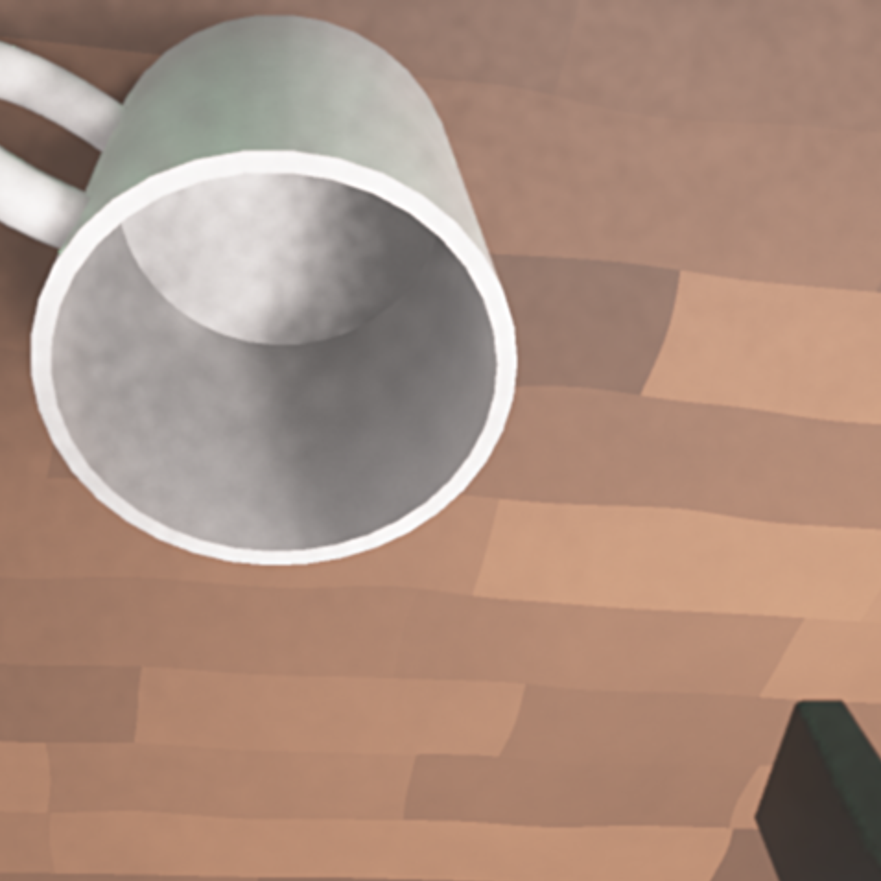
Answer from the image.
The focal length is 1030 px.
Q1. Is the mug @ (242,292) located on the left relative to the gripper in this image? Write 1 for yes and 0 for no.
A1. 1

Q2. how far to the spot at pixel (811,139) from the fingertips
A rough figure will do. Answer in a sentence.
A2. The spot at pixel (811,139) is located 19 centimeters from the end effector's fingertips.

Q3. Find the depth of the spot at pixel (316,874). A rough figure will do. Answer in a sentence.
A3. The spot at pixel (316,874) is at a depth of 40 centimeters.

Q4. Horizontally speaking, is the spot at pixel (316,874) right of the tool tip? Write 1 for yes and 0 for no.
A4. 0

